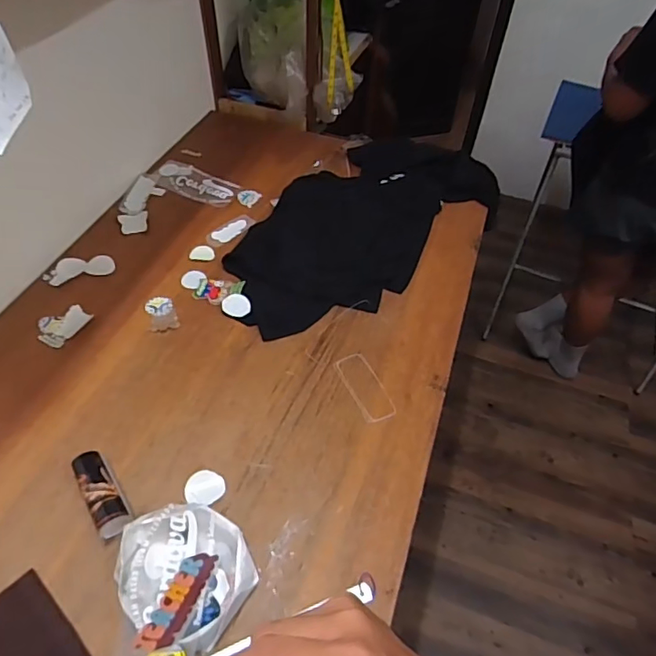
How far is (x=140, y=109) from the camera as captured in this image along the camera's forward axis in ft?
4.37

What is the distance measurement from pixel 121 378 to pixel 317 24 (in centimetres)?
107.4

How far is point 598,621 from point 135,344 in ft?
4.92

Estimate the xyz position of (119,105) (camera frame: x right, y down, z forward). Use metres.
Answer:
(-0.500, -0.534, 1.245)

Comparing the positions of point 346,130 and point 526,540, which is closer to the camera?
point 526,540

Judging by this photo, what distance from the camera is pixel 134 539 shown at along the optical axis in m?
0.76

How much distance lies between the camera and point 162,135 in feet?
4.76

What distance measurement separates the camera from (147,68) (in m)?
1.31

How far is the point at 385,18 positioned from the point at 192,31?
0.81m

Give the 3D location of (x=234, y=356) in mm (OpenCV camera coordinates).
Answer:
(-184, 56, 1015)

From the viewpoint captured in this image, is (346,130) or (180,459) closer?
(180,459)

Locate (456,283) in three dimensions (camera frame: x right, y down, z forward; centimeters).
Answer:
(28.9, -10.0, 116.7)

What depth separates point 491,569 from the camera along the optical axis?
5.063 ft

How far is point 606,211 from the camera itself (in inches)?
54.89

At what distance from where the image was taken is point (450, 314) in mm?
1109

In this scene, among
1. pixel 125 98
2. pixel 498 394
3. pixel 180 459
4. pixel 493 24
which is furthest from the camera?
pixel 493 24

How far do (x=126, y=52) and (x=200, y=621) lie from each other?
1208 mm

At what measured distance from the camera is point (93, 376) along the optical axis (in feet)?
3.19

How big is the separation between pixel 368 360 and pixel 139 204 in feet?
2.40

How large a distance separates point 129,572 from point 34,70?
90.8 centimetres

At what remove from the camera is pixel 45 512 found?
81.3 cm

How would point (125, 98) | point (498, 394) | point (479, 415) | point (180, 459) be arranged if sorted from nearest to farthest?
point (180, 459)
point (125, 98)
point (479, 415)
point (498, 394)

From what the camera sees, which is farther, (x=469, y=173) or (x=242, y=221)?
(x=469, y=173)
